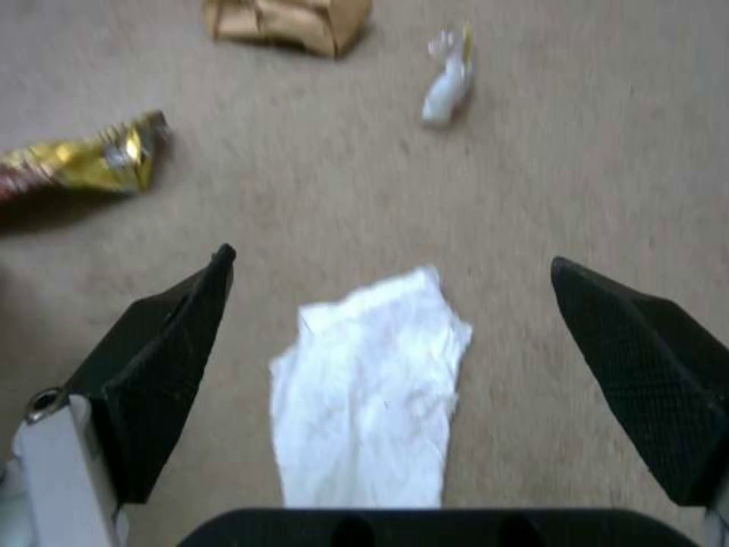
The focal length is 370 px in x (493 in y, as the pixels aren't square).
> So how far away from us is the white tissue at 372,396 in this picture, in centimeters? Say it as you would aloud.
Twenty-two centimetres.
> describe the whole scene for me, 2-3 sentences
The camera looks down at a plain brownish surface with a few scattered scraps that look like litter. A white sheet of tissue-like paper sits between two black fingers, with a shiny gold wrapper to the left. Further up are a folded brown piece, cut off by the top edge, and a small twisted whitish scrap.
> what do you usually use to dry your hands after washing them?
A towel
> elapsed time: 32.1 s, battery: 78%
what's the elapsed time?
The elapsed time is 32.1 s.
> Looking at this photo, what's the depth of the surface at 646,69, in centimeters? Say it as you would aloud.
Forty centimetres.
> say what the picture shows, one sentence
A gripper's black fingers over a brownish surface with a few bits of crumpled paper and wrapper scattered on it.
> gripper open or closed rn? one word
Open
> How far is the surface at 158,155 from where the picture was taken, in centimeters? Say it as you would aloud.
Thirty-four centimetres.
